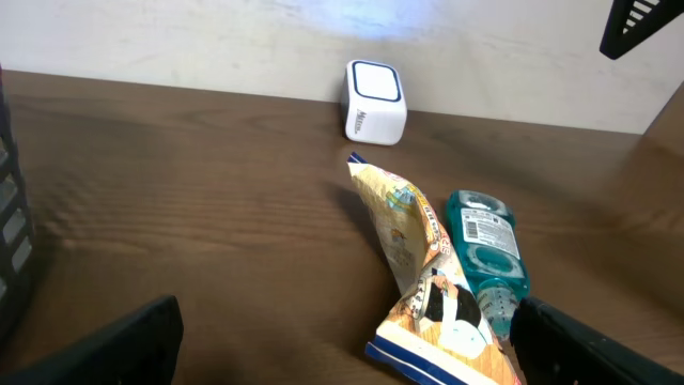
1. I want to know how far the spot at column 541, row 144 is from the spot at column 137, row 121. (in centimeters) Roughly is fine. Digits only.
69
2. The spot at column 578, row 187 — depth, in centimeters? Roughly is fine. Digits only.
56
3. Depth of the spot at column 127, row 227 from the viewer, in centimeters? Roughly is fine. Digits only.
30
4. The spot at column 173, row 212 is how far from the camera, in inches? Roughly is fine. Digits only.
13
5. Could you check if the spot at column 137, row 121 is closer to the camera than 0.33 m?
no
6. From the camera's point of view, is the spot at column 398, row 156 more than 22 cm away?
yes
